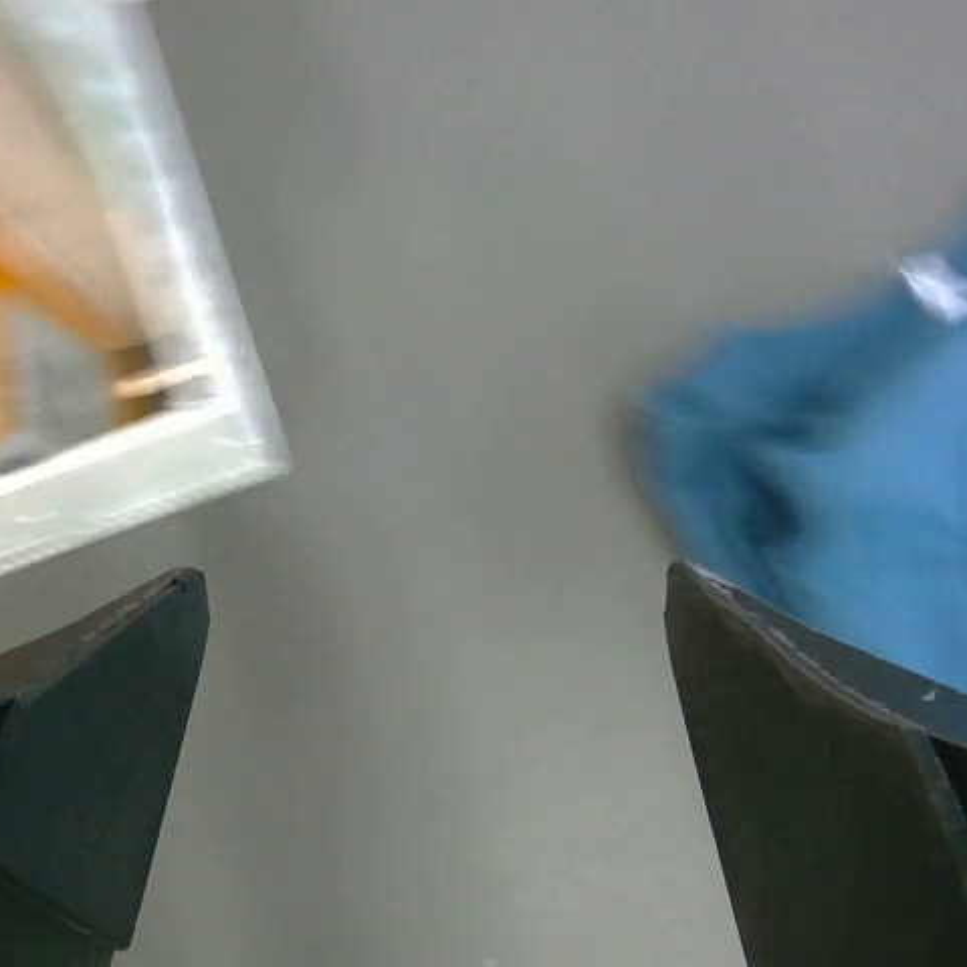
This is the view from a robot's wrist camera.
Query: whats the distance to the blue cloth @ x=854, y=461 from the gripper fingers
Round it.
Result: 19 cm
